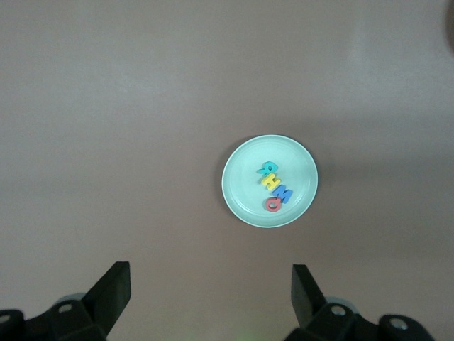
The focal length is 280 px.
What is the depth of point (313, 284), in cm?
12.6
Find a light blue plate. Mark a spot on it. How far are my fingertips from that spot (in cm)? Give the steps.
Where the fingertips would meet: at (211, 277), depth: about 16.4 cm
Light blue plate: at (245, 193), depth: about 59.7 cm
Ahead = object depth - fingertip depth = 59.7 - 16.4 = 43.3 cm
Right of the fingertips: about 4.5 cm
Down from the fingertips: about -1.9 cm
Total distance = sqrt(ahead^2 + right^2 + down^2) = sqrt(43.3^2 + 4.5^2 + (-1.9)^2) = 43.6 cm
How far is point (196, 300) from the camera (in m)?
0.67
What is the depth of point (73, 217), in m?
0.61
